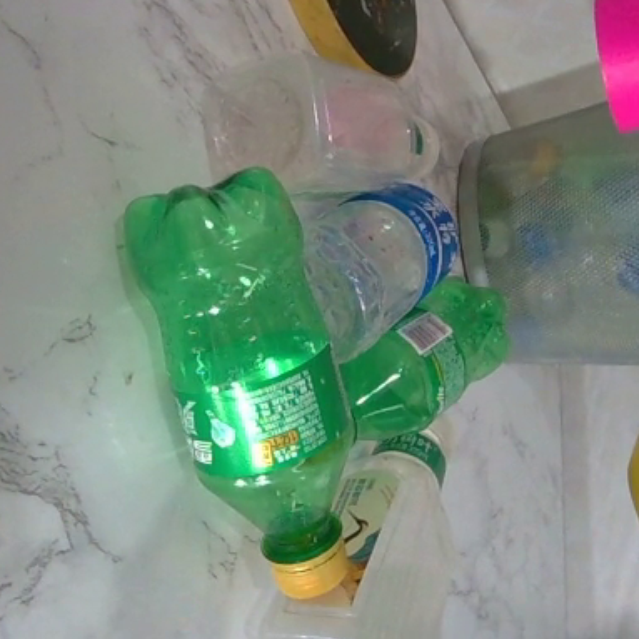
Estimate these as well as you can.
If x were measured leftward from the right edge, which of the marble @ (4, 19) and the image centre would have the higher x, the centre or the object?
The object.
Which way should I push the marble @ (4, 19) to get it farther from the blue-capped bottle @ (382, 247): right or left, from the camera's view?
Left.
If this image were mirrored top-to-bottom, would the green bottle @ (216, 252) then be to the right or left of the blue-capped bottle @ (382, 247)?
Left.
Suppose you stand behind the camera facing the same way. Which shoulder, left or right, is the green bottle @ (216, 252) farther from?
Right.
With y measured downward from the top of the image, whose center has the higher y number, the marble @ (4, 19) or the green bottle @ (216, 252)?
The green bottle.
